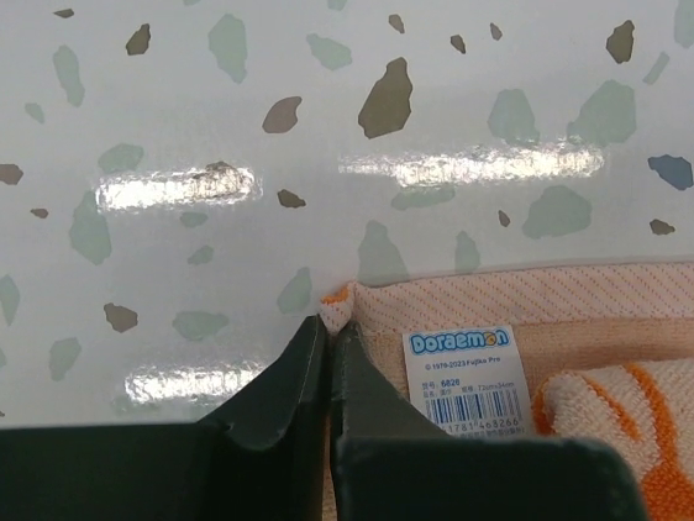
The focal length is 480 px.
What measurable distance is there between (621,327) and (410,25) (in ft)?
0.375

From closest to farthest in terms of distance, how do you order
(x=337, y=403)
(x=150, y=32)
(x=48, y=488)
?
1. (x=48, y=488)
2. (x=337, y=403)
3. (x=150, y=32)

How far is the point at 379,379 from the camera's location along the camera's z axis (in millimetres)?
96

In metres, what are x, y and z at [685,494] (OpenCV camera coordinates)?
(0.074, 0.051, 0.103)

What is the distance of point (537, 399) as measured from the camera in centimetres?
12.9

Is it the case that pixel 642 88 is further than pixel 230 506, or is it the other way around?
pixel 642 88

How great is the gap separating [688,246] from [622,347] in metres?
0.039

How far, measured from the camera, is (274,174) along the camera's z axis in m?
0.148

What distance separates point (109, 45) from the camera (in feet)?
0.473

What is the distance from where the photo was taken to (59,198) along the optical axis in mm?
149

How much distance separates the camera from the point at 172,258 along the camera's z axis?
0.496 feet

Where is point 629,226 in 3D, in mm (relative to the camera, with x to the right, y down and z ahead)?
(89, -11, 148)

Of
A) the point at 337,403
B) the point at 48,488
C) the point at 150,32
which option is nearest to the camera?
the point at 48,488

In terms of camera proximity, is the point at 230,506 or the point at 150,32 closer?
the point at 230,506

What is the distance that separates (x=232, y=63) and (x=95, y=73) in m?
0.042

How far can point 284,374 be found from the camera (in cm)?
9.9

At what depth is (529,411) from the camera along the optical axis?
0.485ft

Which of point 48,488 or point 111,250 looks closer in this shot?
point 48,488

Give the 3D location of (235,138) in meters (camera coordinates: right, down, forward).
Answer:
(-0.034, -0.037, 0.147)

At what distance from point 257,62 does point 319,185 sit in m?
0.041

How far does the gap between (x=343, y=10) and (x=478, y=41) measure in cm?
4.2

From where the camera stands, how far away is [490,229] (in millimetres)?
149

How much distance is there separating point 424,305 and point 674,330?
80mm
